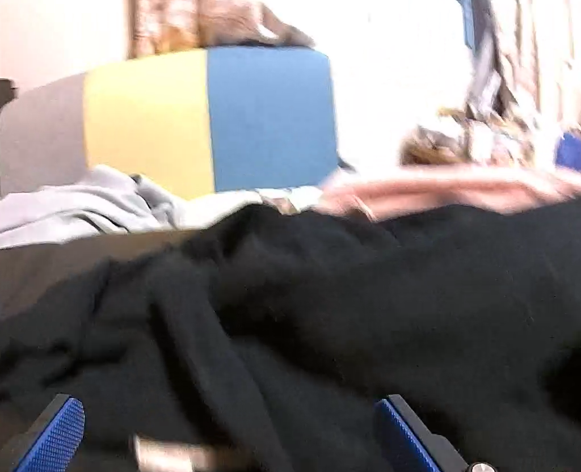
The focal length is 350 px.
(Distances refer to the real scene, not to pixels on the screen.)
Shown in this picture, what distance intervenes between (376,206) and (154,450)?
281 mm

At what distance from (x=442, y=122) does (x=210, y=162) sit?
892mm

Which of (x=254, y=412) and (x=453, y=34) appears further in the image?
(x=453, y=34)

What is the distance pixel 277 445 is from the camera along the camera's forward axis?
0.513 feet

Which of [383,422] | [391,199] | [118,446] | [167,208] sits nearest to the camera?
[383,422]

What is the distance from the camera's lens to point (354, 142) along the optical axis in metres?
1.39

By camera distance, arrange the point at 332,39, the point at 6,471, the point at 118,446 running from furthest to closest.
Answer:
the point at 332,39
the point at 118,446
the point at 6,471

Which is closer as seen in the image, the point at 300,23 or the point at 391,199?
the point at 391,199

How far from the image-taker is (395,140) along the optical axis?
4.653 feet

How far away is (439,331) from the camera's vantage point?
0.574 ft

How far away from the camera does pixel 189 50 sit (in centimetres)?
99.9

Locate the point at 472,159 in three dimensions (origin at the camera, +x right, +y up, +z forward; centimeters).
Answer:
(66.9, 29.5, 113.0)

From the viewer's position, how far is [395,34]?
130.7cm

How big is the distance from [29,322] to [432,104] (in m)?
1.59

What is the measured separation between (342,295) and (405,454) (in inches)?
4.55

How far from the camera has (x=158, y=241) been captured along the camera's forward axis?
0.45 metres

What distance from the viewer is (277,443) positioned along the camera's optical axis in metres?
0.16

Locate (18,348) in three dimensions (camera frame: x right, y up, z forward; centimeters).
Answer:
(-20.5, -8.0, 19.5)

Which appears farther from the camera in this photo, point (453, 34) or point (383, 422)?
point (453, 34)

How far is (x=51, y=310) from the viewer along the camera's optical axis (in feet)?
0.77

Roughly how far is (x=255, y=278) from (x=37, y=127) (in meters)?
1.14

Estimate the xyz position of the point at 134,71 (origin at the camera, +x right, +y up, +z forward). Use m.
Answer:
(-0.467, 0.551, 0.952)

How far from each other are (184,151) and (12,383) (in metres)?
0.92
